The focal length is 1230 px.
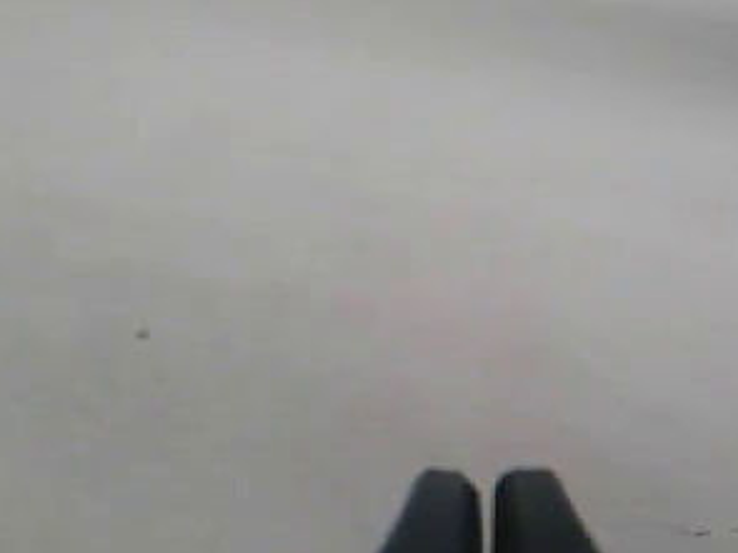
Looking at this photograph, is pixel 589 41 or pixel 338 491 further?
pixel 589 41

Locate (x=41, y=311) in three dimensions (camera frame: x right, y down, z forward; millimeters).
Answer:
(-97, 10, 385)

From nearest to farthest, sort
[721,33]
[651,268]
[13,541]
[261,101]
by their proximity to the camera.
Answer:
1. [13,541]
2. [651,268]
3. [261,101]
4. [721,33]

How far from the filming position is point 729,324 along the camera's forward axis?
0.393 meters

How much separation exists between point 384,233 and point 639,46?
184 millimetres

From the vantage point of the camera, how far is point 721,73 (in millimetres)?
520

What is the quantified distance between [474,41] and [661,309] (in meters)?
0.180

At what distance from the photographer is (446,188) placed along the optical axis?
0.443 m

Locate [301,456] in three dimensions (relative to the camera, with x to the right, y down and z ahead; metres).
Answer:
(-0.018, 0.049, 0.344)

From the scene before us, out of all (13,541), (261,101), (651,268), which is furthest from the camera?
(261,101)

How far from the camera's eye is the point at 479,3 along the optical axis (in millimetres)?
558

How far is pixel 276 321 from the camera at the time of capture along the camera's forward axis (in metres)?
0.386

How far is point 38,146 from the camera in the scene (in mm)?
451

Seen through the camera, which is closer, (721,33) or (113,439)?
(113,439)

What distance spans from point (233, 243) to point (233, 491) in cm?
10.5

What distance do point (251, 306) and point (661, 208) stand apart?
0.507 feet

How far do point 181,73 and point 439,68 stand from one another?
104 millimetres

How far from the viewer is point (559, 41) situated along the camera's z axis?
0.533 meters

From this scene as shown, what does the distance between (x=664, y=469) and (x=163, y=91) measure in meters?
0.248

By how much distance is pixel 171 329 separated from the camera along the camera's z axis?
381mm

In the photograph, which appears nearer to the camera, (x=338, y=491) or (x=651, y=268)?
(x=338, y=491)

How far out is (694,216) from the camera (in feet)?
1.439

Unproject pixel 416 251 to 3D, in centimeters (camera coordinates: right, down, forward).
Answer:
(1.6, -0.8, 41.5)
